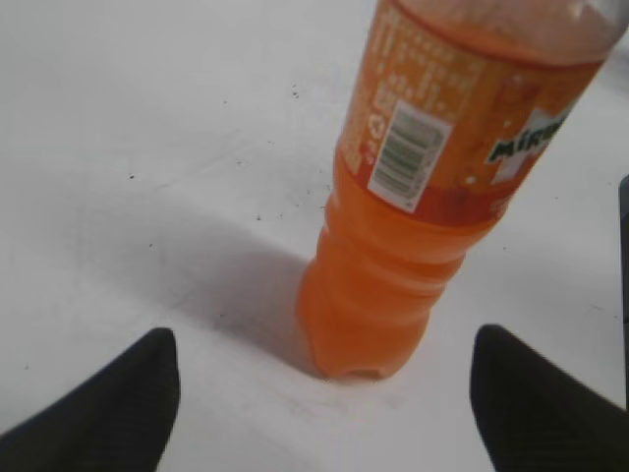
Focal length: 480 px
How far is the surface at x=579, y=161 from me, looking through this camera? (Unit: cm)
35.7 cm
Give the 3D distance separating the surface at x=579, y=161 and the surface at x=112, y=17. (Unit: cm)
36.3 cm
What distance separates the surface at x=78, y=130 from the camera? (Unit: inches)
11.0 in
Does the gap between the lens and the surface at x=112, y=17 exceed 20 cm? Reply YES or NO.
YES
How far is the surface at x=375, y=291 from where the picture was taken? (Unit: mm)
173 mm
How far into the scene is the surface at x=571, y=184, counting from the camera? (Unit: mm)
337 mm
